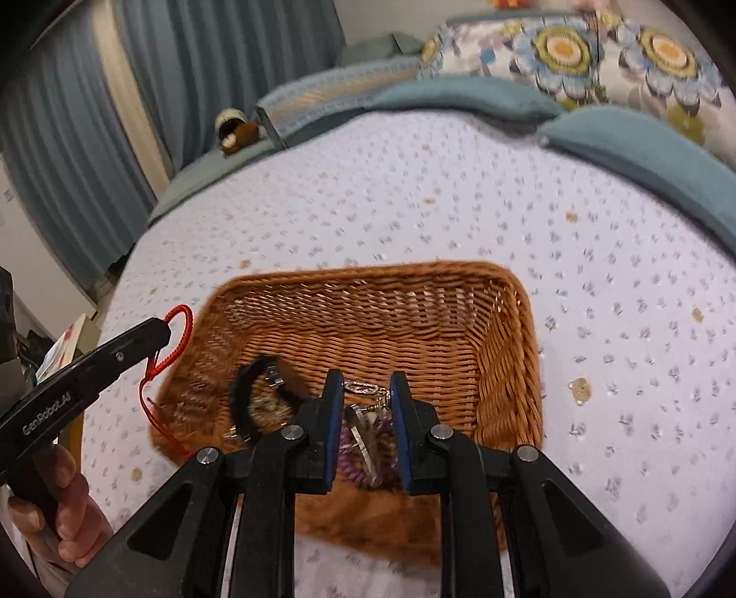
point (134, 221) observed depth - 153.1 centimeters
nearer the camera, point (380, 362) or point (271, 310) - Point (380, 362)
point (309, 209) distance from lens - 45.4 centimeters
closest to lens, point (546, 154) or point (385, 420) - Point (385, 420)
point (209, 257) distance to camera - 44.5 centimeters
